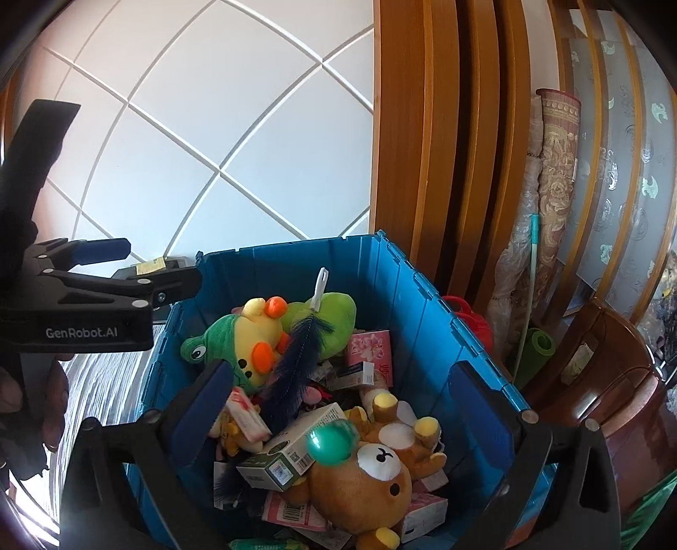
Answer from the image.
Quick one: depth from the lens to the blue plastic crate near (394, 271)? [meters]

0.487

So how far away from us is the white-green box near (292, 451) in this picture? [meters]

0.235

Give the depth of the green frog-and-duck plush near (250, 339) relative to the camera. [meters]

0.337

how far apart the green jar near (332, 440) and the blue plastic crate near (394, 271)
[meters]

0.341

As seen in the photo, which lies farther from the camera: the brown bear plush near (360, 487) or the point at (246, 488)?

point at (246, 488)

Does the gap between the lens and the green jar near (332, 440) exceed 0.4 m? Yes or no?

no

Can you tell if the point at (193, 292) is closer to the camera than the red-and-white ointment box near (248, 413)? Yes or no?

yes

